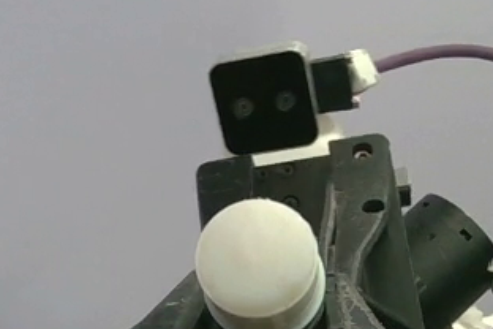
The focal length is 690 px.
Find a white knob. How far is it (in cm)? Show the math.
Position in the image: (256, 260)
Edges: (199, 285), (317, 256)
Size in the image = √((317 - 199)² + (285 - 256)²) = 122 px
True size ≈ 1.8 cm
Distance = focal length × true size / size in the image = 690 × 1.8 / 122 = 10.2 cm
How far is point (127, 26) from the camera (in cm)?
77.1
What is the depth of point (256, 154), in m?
0.297
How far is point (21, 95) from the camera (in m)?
0.781
